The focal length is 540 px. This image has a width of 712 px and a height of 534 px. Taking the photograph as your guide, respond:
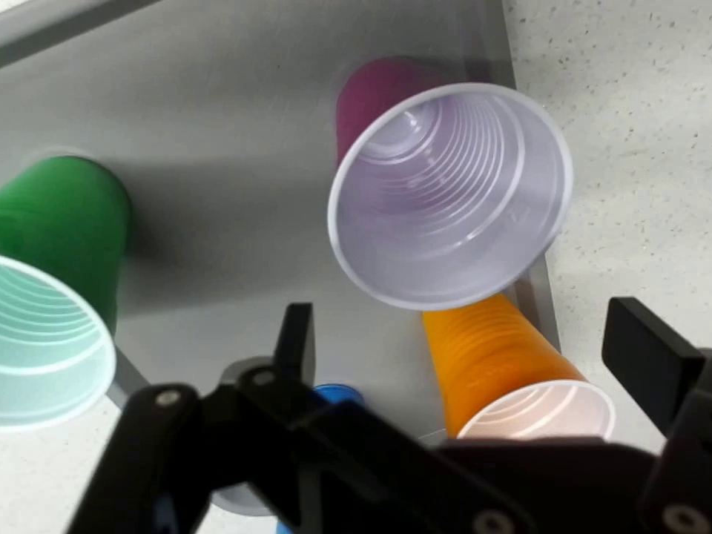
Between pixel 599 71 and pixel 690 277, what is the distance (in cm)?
19.2

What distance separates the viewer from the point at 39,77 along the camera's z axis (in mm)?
262

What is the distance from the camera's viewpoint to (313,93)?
0.285m

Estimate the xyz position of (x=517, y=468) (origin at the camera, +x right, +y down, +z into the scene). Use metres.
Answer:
(0.026, 0.033, 0.088)

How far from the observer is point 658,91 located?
31.5 cm

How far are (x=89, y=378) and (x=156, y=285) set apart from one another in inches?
4.43

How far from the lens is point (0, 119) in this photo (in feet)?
0.888

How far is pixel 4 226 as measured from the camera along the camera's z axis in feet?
0.674

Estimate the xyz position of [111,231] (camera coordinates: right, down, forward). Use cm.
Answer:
(-11.9, -1.8, 26.3)

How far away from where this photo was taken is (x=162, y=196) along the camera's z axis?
307 millimetres

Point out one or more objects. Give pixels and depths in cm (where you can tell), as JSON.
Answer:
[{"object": "purple cup", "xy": [383, 96]}, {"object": "green cup", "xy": [64, 208], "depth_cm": 23.8}]

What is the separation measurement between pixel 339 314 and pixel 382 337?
0.129ft

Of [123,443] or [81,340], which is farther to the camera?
[81,340]

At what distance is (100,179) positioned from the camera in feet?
0.925

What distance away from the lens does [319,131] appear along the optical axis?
11.72 inches

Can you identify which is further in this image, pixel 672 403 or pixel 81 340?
pixel 81 340

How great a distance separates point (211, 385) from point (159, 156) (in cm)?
17.8

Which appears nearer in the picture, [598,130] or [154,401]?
[154,401]
